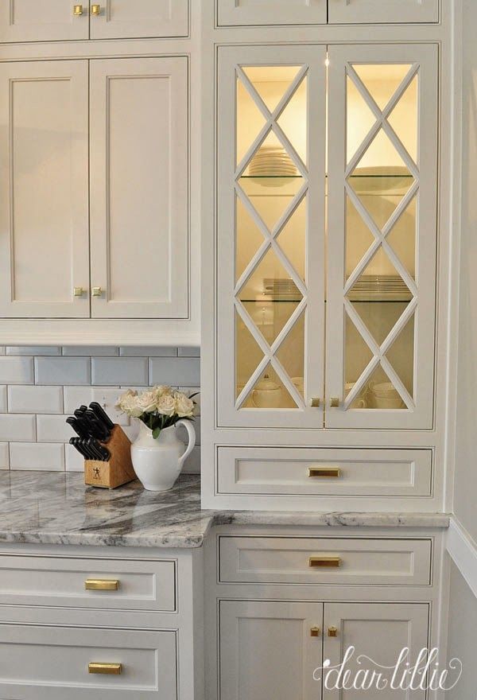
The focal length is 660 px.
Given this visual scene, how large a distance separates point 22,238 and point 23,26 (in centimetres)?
66

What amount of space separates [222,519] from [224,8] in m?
1.48

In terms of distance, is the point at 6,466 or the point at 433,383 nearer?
the point at 433,383

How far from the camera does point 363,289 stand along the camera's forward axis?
75.8 inches

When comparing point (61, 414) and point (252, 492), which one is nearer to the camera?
point (252, 492)

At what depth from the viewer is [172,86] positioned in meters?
2.04

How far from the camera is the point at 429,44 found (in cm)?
185

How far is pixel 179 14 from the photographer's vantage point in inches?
80.0

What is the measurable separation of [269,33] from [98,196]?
2.32 ft

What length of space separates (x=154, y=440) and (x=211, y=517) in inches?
13.4

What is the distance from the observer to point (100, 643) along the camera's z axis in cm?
183

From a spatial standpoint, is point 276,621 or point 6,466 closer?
point 276,621

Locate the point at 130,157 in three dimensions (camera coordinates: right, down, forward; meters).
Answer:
(-0.34, -0.61, 2.07)

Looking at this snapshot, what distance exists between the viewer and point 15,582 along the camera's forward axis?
6.10ft

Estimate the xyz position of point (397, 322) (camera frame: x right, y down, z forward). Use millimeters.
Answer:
(464, -80, 1917)

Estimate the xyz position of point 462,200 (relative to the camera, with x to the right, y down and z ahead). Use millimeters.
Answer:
(618, -412, 1812)

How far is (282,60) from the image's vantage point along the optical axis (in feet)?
6.17

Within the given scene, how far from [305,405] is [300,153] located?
0.74 metres

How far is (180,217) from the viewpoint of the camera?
2.06 meters

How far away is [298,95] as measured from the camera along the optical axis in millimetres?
1897

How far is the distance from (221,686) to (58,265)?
140 cm
